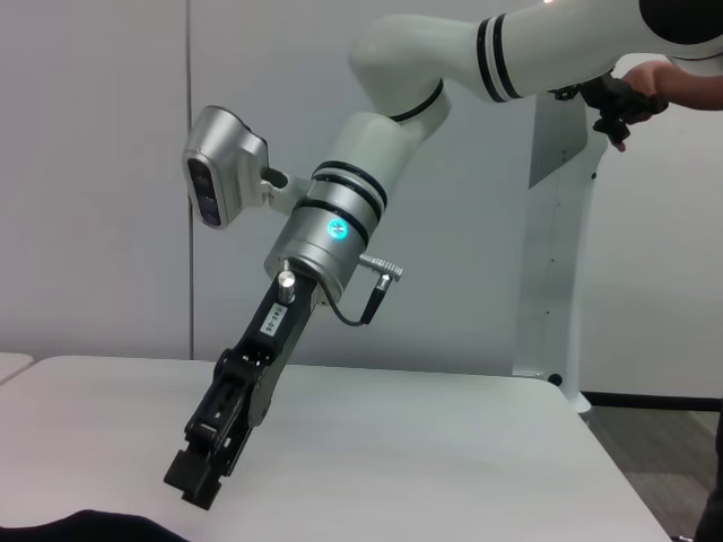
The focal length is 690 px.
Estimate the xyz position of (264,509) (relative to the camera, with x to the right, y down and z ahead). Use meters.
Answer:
(-0.060, 0.158, 0.464)

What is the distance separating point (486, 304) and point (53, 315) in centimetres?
48.5

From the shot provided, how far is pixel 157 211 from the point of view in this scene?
75.4 cm

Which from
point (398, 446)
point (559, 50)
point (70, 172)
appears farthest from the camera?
point (70, 172)

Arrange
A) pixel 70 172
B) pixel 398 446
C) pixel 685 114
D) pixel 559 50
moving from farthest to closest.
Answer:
pixel 685 114 → pixel 70 172 → pixel 398 446 → pixel 559 50

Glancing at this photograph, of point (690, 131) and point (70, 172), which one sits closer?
point (70, 172)

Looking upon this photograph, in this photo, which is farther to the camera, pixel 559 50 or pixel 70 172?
pixel 70 172

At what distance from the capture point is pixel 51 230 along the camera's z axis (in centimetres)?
76.3

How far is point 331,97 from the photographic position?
721 millimetres

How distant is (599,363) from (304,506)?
210.9 centimetres

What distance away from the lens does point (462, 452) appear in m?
0.560

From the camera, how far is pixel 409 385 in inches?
28.00

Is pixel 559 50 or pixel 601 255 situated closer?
pixel 559 50

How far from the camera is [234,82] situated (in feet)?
2.368

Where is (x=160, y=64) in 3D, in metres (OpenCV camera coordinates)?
(-0.200, -0.218, 0.721)

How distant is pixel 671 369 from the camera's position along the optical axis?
7.803 feet

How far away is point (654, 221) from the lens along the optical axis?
227.1 centimetres

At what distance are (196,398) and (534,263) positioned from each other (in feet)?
5.085

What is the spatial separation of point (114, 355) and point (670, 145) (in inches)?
78.18

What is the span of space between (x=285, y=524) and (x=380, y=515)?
0.209 ft

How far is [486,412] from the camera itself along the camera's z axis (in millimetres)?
644

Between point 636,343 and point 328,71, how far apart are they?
197.4 cm

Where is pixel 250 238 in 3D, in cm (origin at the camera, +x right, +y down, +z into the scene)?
(-11.4, -3.9, 75.6)
